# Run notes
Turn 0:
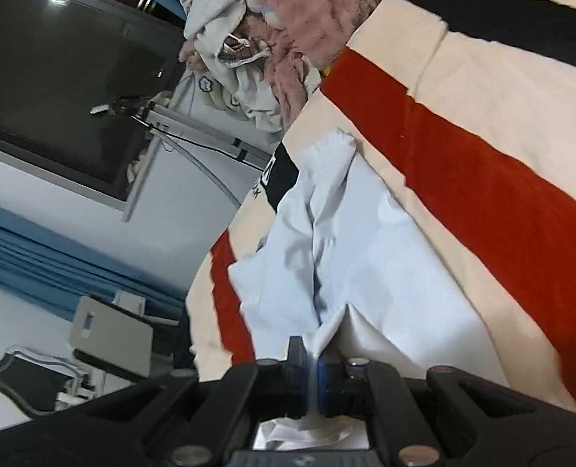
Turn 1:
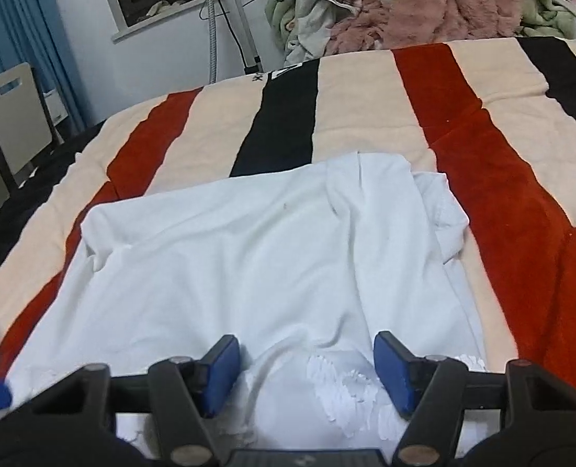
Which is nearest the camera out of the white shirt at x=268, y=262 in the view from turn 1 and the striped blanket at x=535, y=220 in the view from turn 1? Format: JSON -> {"answer": "white shirt"}
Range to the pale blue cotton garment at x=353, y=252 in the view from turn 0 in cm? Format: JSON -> {"answer_cm": 39.9}
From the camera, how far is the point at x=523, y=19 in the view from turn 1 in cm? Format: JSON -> {"answer_cm": 93.3}
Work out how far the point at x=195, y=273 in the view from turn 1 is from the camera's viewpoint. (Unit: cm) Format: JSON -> {"answer_cm": 20.1}
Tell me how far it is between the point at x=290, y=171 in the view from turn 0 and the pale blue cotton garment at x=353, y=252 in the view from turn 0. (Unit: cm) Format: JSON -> {"answer_cm": 26.9}
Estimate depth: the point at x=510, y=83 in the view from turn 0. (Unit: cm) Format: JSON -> {"answer_cm": 31.3}
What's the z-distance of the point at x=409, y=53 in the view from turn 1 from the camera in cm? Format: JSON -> {"answer_cm": 52.5}
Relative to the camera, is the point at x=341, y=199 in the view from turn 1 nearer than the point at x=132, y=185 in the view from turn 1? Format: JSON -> {"answer": true}
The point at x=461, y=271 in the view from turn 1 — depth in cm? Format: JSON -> {"answer_cm": 21.3}
